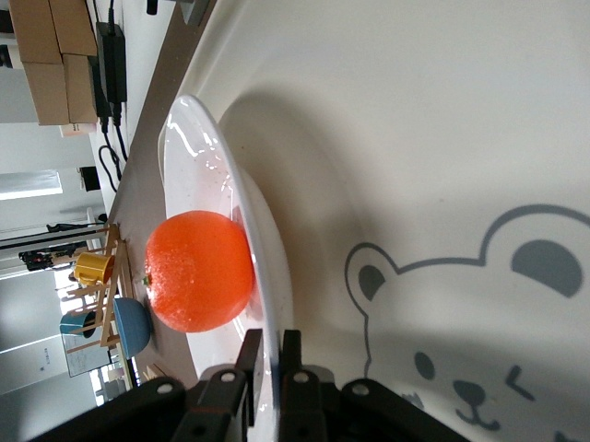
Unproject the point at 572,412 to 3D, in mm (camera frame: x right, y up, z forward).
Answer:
(76, -53, 98)

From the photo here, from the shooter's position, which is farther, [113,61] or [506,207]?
[113,61]

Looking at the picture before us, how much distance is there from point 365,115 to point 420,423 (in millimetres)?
108

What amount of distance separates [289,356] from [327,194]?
0.076 m

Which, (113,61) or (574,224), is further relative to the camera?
(113,61)

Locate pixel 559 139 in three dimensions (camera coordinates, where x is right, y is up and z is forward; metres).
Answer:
(0.067, 0.021, 0.090)

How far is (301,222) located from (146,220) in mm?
463

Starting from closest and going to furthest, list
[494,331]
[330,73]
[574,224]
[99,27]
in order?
1. [574,224]
2. [494,331]
3. [330,73]
4. [99,27]

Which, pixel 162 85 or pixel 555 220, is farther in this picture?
pixel 162 85

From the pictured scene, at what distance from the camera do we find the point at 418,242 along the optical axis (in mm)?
132

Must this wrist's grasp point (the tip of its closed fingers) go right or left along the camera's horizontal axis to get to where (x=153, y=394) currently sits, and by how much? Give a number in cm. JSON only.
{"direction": "left", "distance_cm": 3.2}

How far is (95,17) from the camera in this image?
658 millimetres

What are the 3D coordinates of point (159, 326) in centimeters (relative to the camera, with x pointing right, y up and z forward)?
(-26.3, -19.8, 67.6)

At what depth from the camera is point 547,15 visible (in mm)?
87

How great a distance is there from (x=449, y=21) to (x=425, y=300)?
0.310ft

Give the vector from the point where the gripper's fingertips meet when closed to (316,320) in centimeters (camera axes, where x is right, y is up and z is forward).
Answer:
(2.1, 0.5, 3.4)

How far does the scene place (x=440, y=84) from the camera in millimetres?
114

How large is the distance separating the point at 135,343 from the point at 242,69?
70.3cm

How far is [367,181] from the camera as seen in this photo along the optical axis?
0.148 meters

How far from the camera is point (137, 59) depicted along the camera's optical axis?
452 mm

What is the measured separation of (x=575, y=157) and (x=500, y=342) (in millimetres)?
59

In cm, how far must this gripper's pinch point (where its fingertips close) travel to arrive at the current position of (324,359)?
4.6

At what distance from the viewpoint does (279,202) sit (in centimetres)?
20.9

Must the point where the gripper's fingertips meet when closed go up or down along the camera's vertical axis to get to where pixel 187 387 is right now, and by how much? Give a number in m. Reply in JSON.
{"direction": "down", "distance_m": 0.199}

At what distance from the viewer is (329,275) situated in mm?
181

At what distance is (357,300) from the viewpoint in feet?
0.548

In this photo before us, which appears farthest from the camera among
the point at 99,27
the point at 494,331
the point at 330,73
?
the point at 99,27
